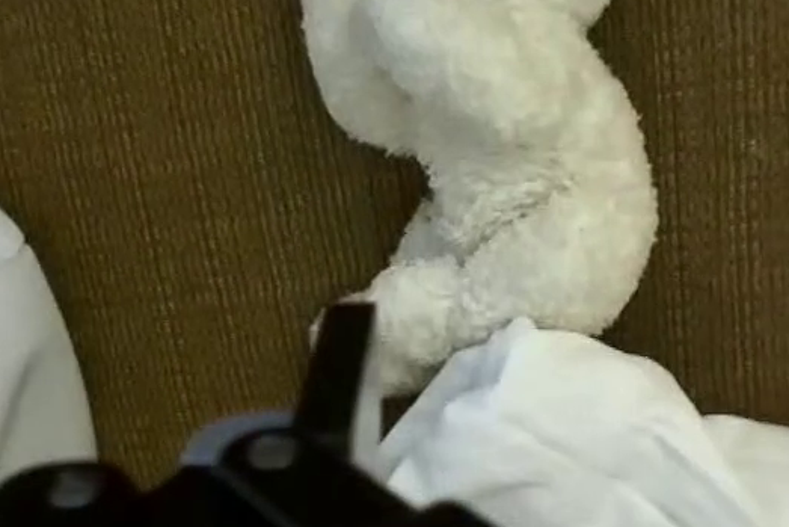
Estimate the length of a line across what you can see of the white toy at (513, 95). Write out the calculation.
True size: about 9.3 cm
Edges: (341, 128), (613, 76)
Size in pixels = sqrt((613 - 341)^2 + (128 - 76)^2) = 277 px
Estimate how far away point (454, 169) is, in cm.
34.7
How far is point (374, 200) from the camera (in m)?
0.394
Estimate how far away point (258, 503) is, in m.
0.108
